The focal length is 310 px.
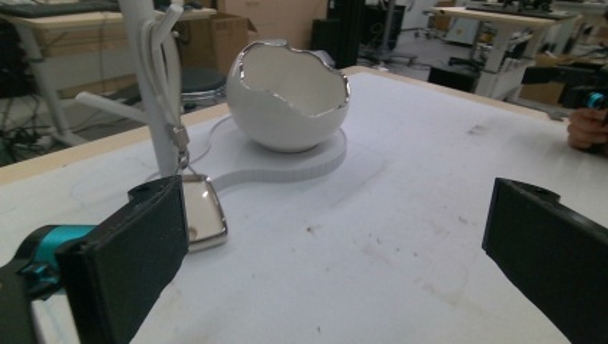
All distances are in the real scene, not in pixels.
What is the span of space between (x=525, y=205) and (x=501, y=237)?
13 mm

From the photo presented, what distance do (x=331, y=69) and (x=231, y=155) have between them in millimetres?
157

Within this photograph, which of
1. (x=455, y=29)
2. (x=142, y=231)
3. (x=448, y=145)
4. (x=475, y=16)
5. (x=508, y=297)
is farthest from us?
(x=455, y=29)

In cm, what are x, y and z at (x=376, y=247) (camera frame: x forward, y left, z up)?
(25.0, -6.0, -6.1)

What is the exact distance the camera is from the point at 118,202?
274 mm

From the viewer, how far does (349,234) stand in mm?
261

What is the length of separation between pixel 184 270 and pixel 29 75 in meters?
1.851

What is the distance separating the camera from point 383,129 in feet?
1.497

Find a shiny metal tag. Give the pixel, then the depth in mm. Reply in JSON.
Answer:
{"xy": [200, 218], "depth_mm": 246}

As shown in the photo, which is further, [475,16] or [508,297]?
[475,16]

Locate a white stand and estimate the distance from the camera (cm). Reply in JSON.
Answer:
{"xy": [159, 131], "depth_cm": 24.6}

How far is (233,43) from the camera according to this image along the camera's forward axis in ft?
7.022

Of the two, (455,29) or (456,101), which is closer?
(456,101)

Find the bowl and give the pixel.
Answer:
(288, 98)

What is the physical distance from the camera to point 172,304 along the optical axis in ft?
0.635

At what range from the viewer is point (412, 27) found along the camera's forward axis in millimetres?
3878

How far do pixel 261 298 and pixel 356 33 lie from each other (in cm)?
312.8

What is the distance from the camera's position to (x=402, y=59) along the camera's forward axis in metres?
3.549

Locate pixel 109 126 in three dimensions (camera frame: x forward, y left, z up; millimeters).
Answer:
(1805, 1129, 260)

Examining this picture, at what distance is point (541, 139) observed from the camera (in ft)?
1.536
